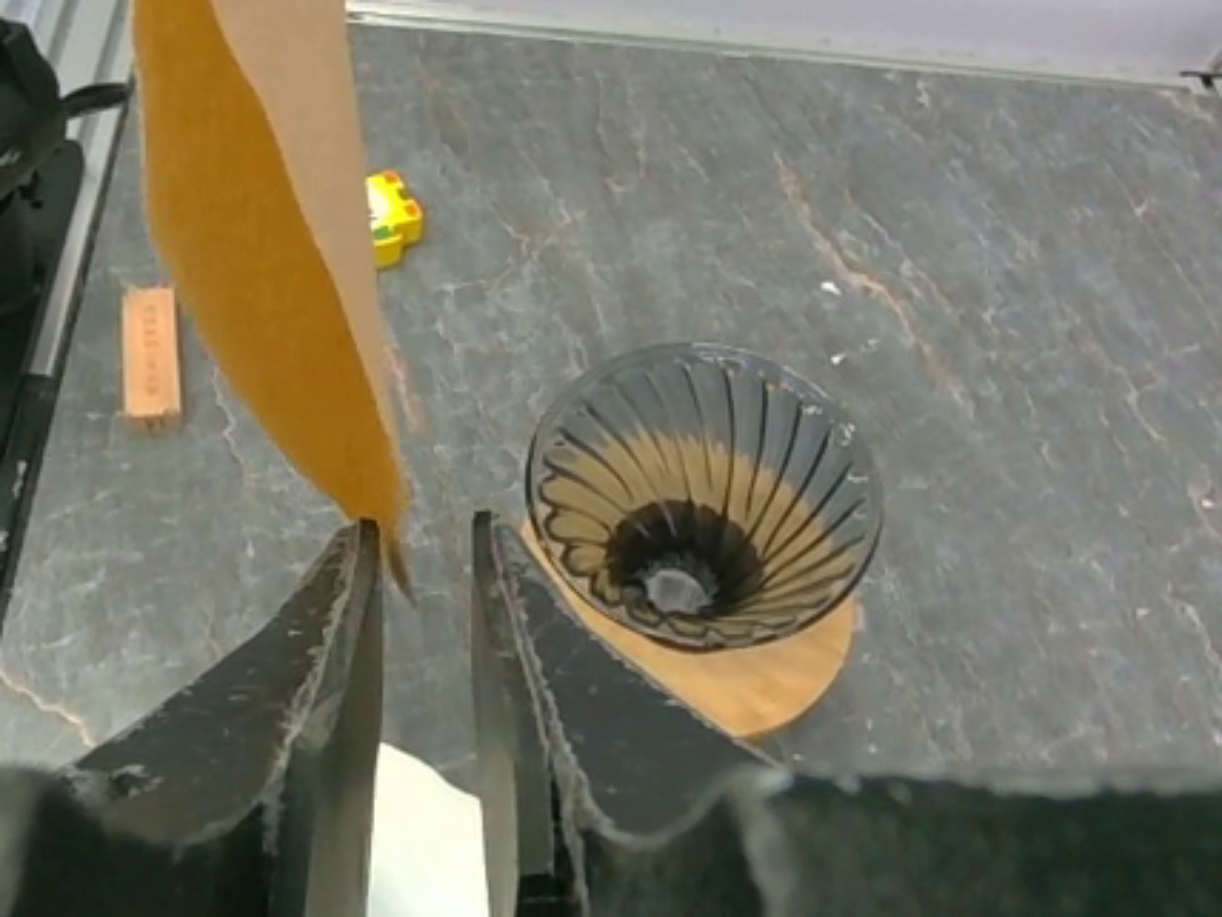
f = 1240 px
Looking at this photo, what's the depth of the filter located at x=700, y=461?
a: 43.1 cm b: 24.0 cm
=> a: 43.1 cm
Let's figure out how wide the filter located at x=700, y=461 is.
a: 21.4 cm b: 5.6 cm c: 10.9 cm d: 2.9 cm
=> c: 10.9 cm
